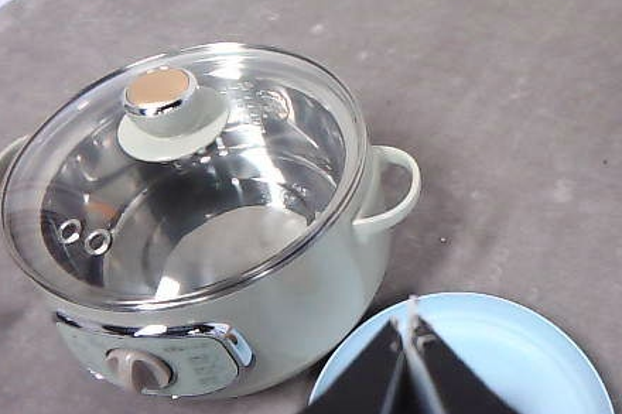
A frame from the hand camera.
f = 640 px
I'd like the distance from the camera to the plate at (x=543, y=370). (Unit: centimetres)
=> roughly 44.5 cm
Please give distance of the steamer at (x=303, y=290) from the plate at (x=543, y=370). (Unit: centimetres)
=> roughly 17.8 cm
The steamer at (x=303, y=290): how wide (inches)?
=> roughly 9.5 in
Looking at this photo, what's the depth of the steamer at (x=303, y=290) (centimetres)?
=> roughly 39.8 cm
